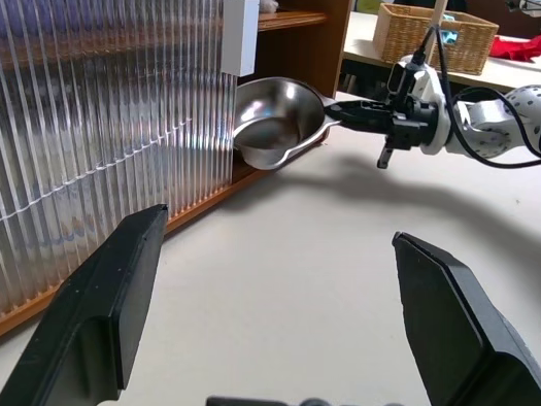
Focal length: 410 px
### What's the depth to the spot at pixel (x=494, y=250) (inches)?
15 inches

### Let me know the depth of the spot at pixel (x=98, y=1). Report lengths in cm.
21 centimeters

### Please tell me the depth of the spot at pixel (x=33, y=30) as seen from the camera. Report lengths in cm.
19 centimeters

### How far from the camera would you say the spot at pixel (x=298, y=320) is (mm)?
283 millimeters

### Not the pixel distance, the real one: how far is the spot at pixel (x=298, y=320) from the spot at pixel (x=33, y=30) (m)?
0.23 meters

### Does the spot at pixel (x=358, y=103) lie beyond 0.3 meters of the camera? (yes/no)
yes

